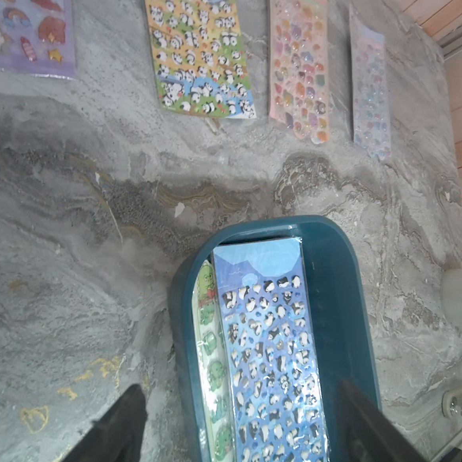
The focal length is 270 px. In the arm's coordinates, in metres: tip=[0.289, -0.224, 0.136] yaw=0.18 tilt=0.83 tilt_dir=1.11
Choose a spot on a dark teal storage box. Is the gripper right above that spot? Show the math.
Dark teal storage box: at (333, 275)
Where the gripper would land: (151, 340)
Gap right in the image ≈ 0.148 m
Gap up in the image ≈ 0.045 m
Image right, in the arm's axes = (cos(yaw), sin(yaw)) = (cos(0.18), sin(0.18)) = (0.984, 0.179)
Image up, in the arm's axes = (-sin(yaw), cos(yaw)) = (-0.179, 0.984)
Move = gap right * image right + gap up * image up = 0.148 * (0.984, 0.179) + 0.045 * (-0.179, 0.984) = (0.138, 0.071) m
New position = tip + move = (0.289, -0.224) + (0.138, 0.071) = (0.427, -0.153) m
Distance to move = sqrt(0.138^2 + 0.071^2) = 0.155 m
Lined up (within 0.02 m)? 0.155 >= 0.02, so no
